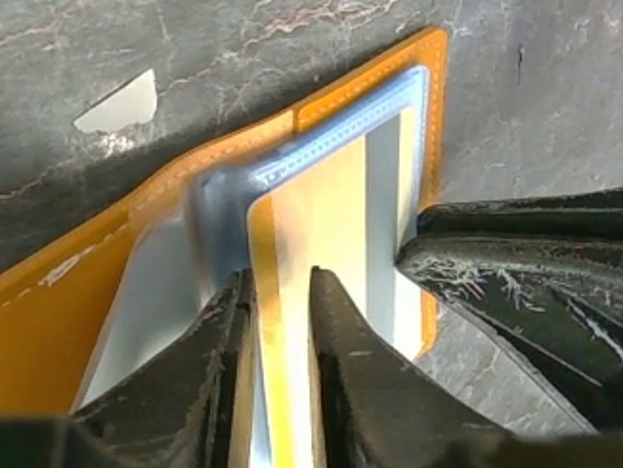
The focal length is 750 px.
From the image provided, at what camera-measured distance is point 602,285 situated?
0.175 m

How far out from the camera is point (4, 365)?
4.77 inches

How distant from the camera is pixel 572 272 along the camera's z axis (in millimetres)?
172

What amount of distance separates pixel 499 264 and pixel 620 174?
0.611ft

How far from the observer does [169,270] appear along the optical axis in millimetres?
143

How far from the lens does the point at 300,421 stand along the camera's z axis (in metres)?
0.183

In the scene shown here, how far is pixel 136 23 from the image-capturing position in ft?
0.394

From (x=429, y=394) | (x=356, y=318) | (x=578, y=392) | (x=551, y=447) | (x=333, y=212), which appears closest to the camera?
(x=551, y=447)

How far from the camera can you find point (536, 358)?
0.641ft

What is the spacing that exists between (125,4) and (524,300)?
12.0 centimetres

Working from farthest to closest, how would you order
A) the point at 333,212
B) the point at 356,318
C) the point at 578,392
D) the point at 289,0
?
the point at 578,392
the point at 333,212
the point at 289,0
the point at 356,318

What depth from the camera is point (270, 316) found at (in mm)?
162

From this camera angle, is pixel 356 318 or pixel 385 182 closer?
pixel 356 318

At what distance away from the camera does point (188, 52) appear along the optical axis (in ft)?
0.427

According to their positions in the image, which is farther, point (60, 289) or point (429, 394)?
point (60, 289)

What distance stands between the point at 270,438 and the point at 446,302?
0.056m

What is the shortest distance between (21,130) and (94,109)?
0.013 m

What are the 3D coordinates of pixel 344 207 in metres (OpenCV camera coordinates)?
(0.007, -0.006, 0.171)

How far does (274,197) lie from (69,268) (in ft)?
0.143

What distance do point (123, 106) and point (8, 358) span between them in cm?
4.5

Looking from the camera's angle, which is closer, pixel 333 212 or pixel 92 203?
pixel 92 203

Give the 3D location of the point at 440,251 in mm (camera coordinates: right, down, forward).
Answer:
(31, 4, 182)

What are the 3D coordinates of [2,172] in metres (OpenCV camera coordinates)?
(-0.047, -0.009, 0.113)
